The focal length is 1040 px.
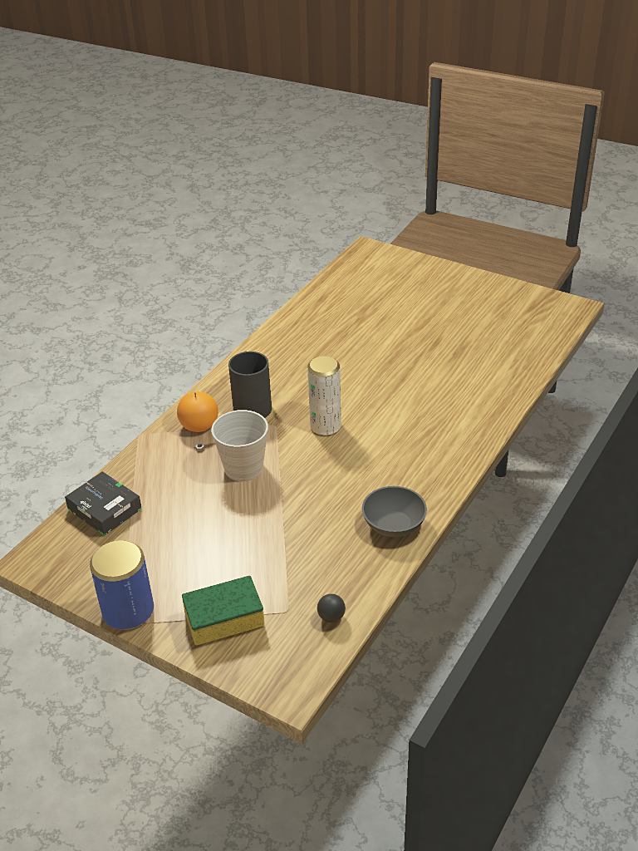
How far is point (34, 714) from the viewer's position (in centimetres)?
212.6

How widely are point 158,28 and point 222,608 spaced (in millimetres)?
3990

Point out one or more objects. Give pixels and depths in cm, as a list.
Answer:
- ball [331, 607]: 143.8 cm
- can [324, 395]: 171.1 cm

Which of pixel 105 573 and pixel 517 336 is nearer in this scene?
pixel 105 573

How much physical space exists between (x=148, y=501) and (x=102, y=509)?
82 millimetres

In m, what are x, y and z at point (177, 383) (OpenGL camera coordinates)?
(-0.402, 0.119, -2.958)

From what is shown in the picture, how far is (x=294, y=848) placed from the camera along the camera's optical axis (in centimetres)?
189.1

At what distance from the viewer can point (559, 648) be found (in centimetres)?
180.6

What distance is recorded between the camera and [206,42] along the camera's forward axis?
4.707m

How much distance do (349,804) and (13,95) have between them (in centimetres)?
367.9

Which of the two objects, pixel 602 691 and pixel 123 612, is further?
pixel 602 691

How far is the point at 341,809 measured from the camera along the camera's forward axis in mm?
1945

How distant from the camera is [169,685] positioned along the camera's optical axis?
2170mm

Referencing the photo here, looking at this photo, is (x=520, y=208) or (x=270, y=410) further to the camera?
(x=520, y=208)

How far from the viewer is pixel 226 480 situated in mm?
1691

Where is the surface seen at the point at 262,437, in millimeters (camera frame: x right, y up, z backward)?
(-88, -19, -1638)

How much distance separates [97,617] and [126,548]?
12.7 centimetres

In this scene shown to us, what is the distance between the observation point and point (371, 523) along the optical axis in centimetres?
155.9
